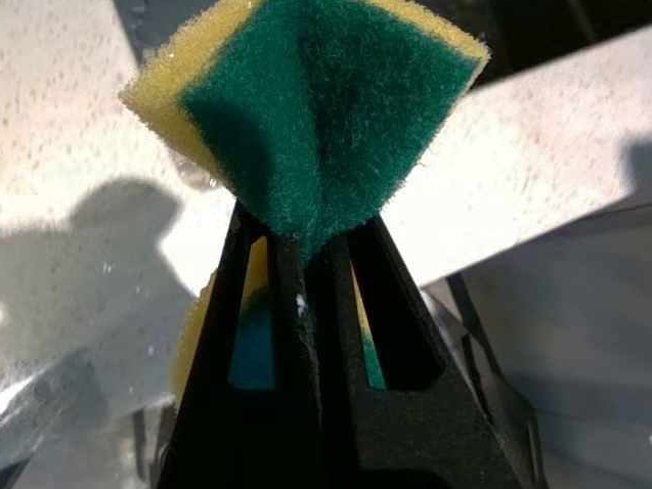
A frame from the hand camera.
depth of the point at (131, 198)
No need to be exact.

36 centimeters

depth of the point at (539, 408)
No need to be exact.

114 centimeters

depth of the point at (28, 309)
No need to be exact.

34 centimeters

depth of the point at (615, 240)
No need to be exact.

86 centimeters

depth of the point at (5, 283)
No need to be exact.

34 centimeters

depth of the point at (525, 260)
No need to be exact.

104 centimeters

